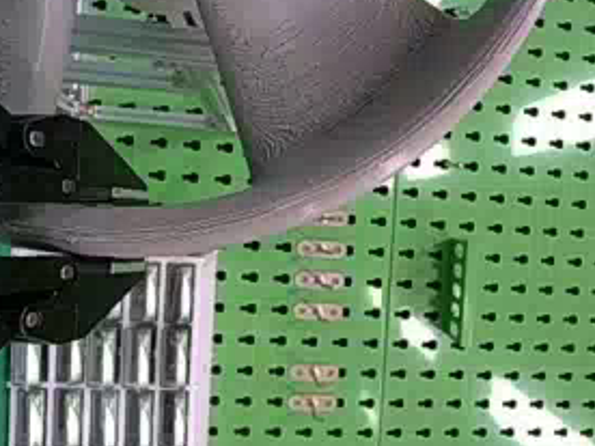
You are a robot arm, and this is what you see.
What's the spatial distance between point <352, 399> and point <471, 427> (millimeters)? 212 millimeters
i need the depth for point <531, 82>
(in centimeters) 76.1 centimeters
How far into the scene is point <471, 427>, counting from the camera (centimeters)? 76.0 centimeters
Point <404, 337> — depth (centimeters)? 75.2 centimeters
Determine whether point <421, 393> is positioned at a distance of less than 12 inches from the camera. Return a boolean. false
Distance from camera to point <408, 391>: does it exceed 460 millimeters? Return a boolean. true
